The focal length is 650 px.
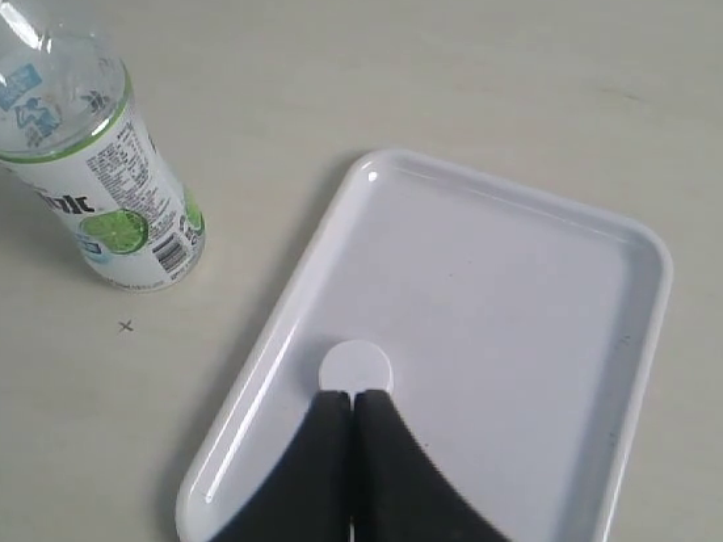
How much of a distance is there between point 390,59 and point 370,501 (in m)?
0.412

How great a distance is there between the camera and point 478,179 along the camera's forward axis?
0.396m

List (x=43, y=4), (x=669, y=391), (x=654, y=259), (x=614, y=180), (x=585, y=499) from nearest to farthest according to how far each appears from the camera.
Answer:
(x=43, y=4), (x=585, y=499), (x=669, y=391), (x=654, y=259), (x=614, y=180)

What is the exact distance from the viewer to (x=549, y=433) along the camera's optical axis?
1.103 feet

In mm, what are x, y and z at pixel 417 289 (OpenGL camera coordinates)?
(33, -11, -375)

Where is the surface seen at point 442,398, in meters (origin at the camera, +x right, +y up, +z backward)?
(0.043, -0.068, -0.347)

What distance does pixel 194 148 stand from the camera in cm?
43.1

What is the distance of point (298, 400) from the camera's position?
35.0 centimetres

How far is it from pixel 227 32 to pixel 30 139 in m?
0.254

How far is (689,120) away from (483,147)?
0.130 m

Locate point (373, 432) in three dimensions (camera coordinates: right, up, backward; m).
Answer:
(0.002, -0.024, -0.099)

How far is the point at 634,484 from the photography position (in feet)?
1.067

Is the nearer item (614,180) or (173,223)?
(173,223)

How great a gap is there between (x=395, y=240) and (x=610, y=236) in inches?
4.88

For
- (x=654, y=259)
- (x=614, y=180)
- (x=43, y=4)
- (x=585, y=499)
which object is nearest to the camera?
(x=43, y=4)

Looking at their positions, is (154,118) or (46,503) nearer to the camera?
(46,503)

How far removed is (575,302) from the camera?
0.366 metres

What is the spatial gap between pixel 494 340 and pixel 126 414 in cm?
20.6

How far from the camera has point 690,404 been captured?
1.117ft

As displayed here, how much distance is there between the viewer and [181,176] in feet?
1.383

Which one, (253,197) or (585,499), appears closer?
(585,499)

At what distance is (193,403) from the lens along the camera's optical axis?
0.355 meters

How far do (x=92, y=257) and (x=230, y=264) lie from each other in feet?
0.256
